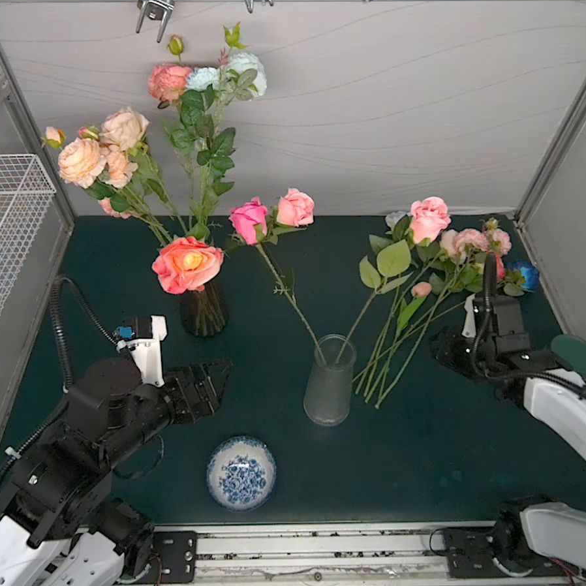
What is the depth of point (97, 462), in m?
0.499
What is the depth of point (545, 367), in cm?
61.4
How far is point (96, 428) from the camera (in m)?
0.480
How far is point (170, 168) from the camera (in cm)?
86.8
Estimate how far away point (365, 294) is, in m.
0.726
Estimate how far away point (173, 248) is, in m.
0.594
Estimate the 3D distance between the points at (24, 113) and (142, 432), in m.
0.791
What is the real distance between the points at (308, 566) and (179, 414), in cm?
36.5
